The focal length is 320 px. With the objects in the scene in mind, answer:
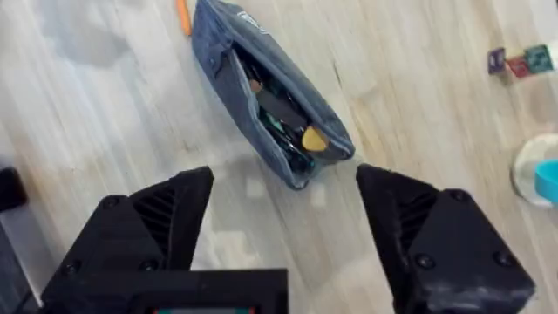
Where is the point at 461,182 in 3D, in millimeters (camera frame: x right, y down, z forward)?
(241, 41, 431)

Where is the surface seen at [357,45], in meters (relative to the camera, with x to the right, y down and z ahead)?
(0.096, -0.137, 0.409)

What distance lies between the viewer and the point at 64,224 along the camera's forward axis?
391 millimetres

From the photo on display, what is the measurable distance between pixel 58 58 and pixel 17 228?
21.2cm

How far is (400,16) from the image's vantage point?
411 millimetres

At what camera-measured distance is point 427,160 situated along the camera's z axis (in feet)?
1.395

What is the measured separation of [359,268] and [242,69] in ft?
0.976

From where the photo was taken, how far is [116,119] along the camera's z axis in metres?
0.390

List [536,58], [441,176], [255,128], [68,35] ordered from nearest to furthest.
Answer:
[255,128]
[536,58]
[68,35]
[441,176]

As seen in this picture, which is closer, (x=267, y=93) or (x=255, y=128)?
(x=255, y=128)

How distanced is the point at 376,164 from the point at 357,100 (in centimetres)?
8.7

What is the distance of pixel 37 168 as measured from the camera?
15.16 inches

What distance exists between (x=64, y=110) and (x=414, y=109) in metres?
0.438

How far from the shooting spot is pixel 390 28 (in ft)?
1.348

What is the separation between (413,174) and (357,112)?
0.370ft

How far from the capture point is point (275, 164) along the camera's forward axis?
13.08 inches

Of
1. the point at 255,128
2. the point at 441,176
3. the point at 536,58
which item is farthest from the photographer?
the point at 441,176

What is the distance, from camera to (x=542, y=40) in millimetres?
429

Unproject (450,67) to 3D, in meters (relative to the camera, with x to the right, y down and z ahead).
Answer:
(0.221, -0.112, 0.420)

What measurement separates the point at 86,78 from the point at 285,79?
0.251 metres

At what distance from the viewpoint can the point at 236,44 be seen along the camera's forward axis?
0.309 meters

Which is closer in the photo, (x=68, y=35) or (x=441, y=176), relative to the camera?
(x=68, y=35)
